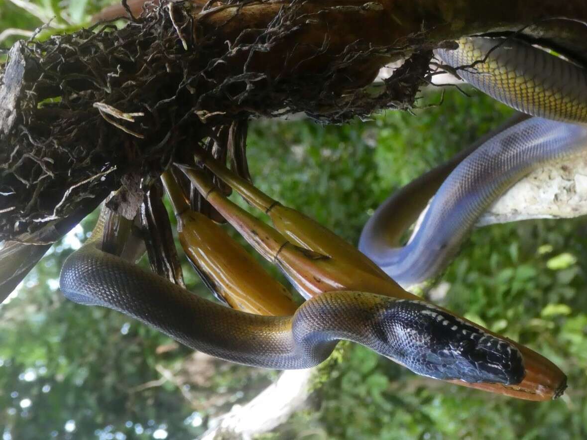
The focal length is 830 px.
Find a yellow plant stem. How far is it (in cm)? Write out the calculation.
Location: (226, 261)
Opposite edges: (162, 177), (278, 314)
Size in the image = √((278 − 162)² + (314 − 177)²) = 180 px
True size ≈ 6.7 cm
Depth = focal length × true size / size in the image = 830 × 6.7 / 180 = 30.9 cm
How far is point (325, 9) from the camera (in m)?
0.29
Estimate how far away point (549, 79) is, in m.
0.38
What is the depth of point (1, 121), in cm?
25.6
